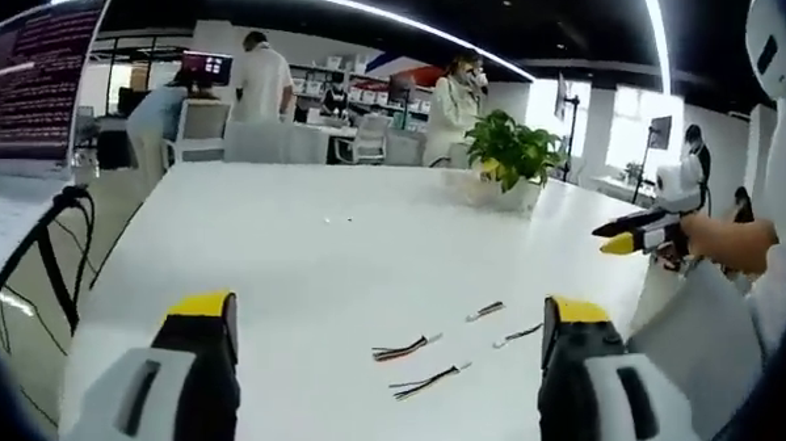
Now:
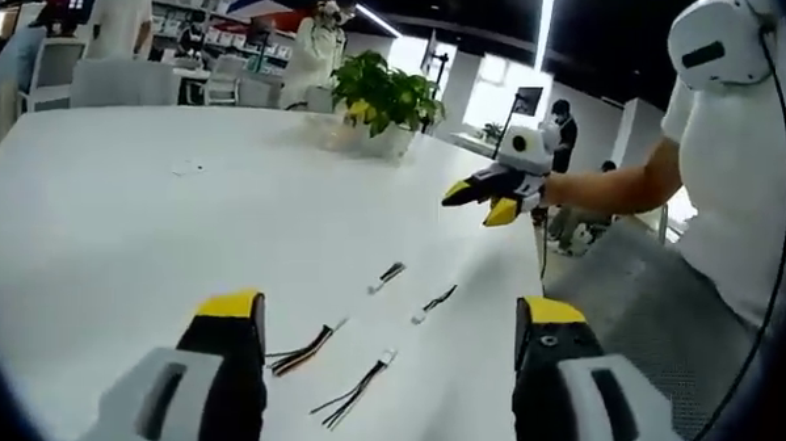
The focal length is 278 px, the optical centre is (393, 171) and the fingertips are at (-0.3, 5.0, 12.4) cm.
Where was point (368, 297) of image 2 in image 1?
[464, 323]
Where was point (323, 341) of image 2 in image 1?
[418, 346]
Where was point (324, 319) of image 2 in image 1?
[424, 333]
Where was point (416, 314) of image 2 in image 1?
[498, 341]
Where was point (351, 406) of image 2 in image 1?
[419, 390]
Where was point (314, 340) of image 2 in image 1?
[412, 344]
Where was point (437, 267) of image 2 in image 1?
[535, 307]
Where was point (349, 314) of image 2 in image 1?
[443, 332]
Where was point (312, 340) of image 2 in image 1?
[411, 344]
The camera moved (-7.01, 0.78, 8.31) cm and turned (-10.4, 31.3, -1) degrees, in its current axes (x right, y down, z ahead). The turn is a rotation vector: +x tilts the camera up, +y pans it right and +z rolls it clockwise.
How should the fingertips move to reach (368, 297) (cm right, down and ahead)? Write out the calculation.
In image 1: (464, 323)
Lens distortion: too large to triangulate
Depth by eye ≈ 27.0 cm
Right of the camera ≈ -2.7 cm
Down from the camera ≈ 13.2 cm
From the fingertips = (right, down, depth) - fingertips = (-2.7, 13.2, 27.0) - (-0.3, 5.0, 12.4) = (-2.4, 8.2, 14.6) cm
Between the fingers? no
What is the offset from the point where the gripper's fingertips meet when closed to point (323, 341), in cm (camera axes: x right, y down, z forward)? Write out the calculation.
In image 1: (418, 346)
Lens distortion: too large to triangulate
Depth by eye ≈ 19.2 cm
Right of the camera ≈ -5.7 cm
Down from the camera ≈ 14.0 cm
From the fingertips = (right, down, depth) - fingertips = (-5.7, 14.0, 19.2) - (-0.3, 5.0, 12.4) = (-5.4, 9.0, 6.8) cm
Between the fingers? no
